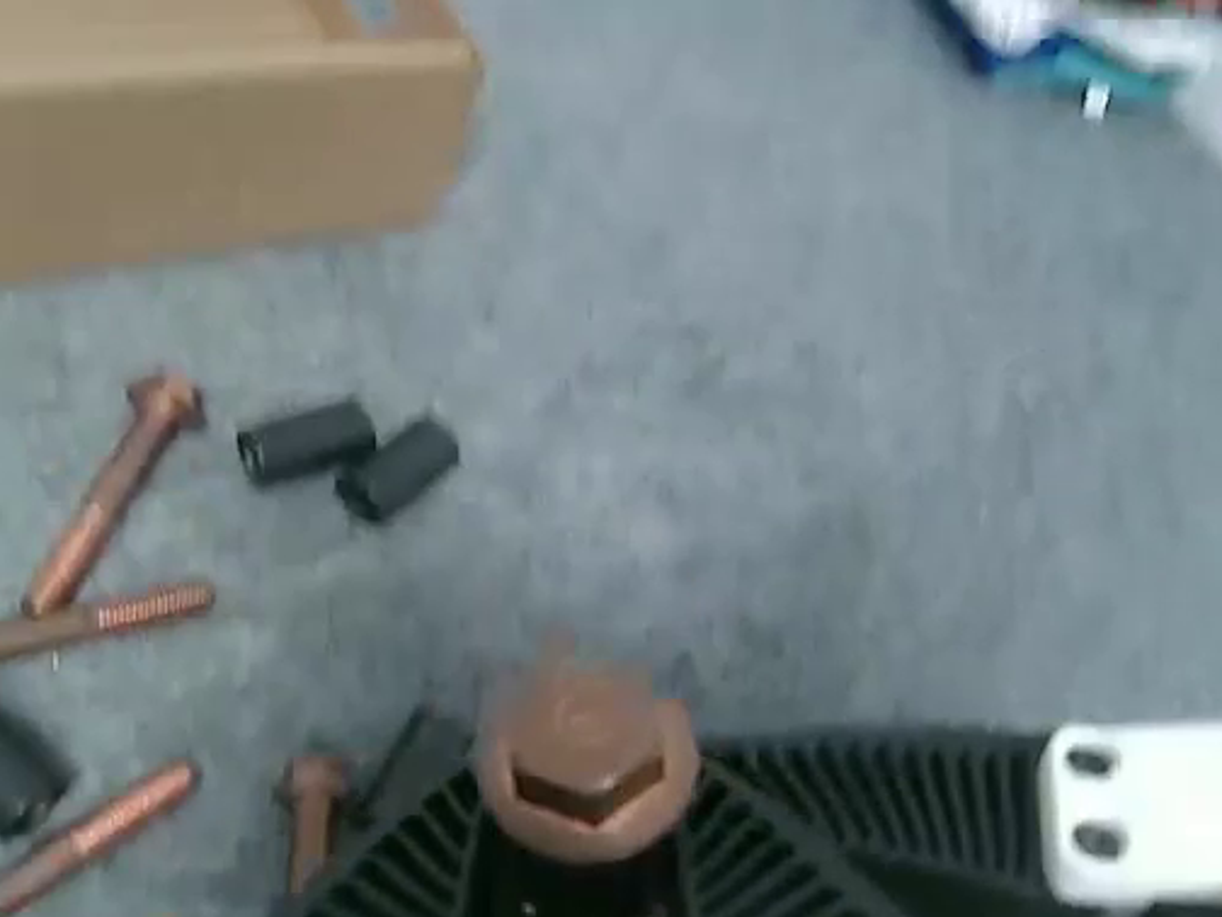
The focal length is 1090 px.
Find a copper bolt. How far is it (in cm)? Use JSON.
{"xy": [170, 406], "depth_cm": 29.3}
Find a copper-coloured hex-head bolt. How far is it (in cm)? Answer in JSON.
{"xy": [590, 762], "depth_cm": 11.0}
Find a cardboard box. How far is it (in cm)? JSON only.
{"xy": [56, 134], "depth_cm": 27.5}
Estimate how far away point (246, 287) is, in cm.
33.7
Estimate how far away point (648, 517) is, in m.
0.350
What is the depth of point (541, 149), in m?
0.417
